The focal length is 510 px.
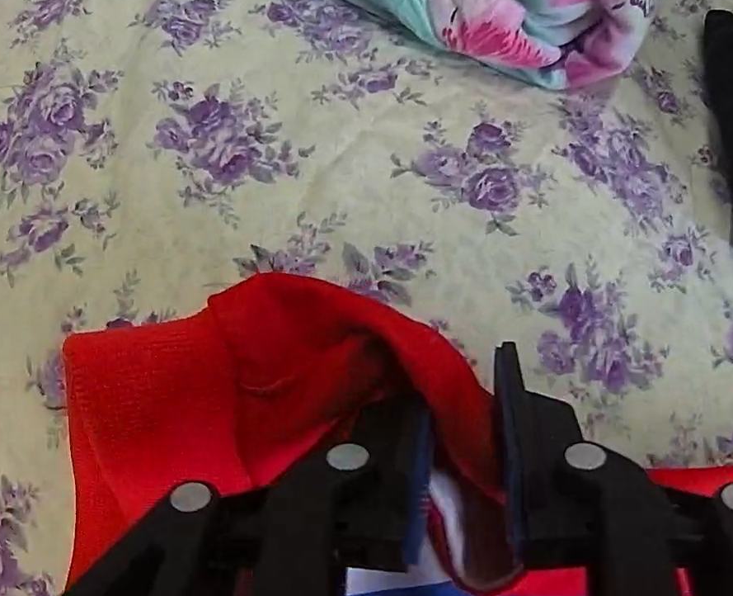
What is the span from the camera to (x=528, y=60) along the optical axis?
0.666 feet

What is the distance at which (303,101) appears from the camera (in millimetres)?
198

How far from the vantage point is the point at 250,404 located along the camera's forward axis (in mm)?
120

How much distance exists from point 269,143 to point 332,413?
11.5 cm

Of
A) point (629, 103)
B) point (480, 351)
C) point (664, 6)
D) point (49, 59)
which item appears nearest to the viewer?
point (480, 351)

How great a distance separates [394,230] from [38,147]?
6.09 inches

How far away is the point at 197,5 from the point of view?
0.708 ft

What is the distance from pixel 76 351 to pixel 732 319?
0.26 metres

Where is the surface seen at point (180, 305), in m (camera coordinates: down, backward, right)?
(0.004, -0.158, -0.061)

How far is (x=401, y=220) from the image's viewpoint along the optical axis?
0.577 ft

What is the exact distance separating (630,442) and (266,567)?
5.82 inches

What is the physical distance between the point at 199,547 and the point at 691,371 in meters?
0.19

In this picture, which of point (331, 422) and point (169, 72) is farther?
point (169, 72)

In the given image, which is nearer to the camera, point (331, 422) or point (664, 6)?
point (331, 422)

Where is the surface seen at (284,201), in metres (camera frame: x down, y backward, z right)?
(-0.034, -0.177, -0.030)

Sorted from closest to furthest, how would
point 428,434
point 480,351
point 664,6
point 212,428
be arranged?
point 428,434, point 212,428, point 480,351, point 664,6

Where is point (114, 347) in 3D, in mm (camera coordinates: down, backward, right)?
(14, -115, -64)

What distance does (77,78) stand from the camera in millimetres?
189

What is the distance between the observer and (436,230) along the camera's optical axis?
0.575 feet

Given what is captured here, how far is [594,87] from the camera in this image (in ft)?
0.75

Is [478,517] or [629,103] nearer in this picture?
[478,517]

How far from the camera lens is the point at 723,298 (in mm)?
196

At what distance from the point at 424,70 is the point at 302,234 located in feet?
0.33
